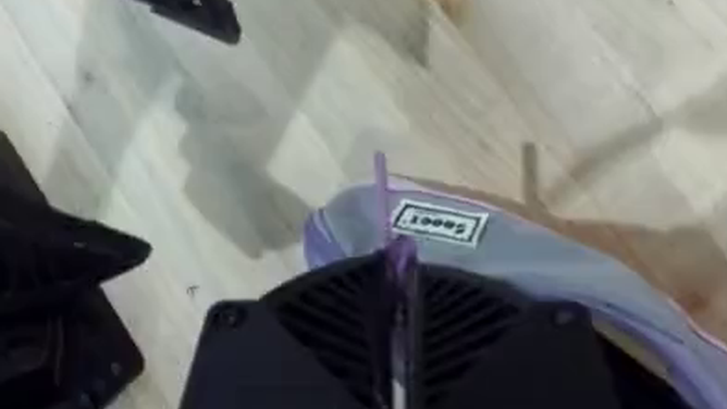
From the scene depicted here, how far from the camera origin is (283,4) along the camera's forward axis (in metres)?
0.360

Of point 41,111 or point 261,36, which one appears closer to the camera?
point 261,36

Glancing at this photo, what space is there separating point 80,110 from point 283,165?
0.526ft

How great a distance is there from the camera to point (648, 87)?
0.915 ft

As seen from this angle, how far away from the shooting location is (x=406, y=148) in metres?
0.336

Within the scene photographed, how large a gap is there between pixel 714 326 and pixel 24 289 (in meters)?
0.275

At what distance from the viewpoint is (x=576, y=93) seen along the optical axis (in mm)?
294

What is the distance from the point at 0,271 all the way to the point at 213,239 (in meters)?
0.158

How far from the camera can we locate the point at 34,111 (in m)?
0.466

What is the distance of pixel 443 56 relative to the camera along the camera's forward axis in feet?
1.053

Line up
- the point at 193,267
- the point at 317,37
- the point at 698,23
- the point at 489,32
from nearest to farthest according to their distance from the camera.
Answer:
the point at 698,23 < the point at 489,32 < the point at 317,37 < the point at 193,267

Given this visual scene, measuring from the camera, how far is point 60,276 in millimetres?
259

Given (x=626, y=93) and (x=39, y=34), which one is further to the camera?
(x=39, y=34)

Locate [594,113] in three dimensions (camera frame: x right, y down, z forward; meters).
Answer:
(0.101, -0.039, 0.291)

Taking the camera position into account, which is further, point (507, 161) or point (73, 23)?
point (73, 23)

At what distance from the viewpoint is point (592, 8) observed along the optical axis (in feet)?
0.938

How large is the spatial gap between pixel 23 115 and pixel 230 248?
7.51 inches

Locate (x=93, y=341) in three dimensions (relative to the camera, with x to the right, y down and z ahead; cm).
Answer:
(-17.6, 9.0, 45.0)

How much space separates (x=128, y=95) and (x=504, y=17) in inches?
9.41

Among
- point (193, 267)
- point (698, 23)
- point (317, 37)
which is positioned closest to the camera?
point (698, 23)

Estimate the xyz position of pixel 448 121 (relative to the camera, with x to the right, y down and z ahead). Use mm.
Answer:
(41, -40, 324)

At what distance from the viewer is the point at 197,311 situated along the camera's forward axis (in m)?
0.418

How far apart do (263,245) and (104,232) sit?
0.132 metres
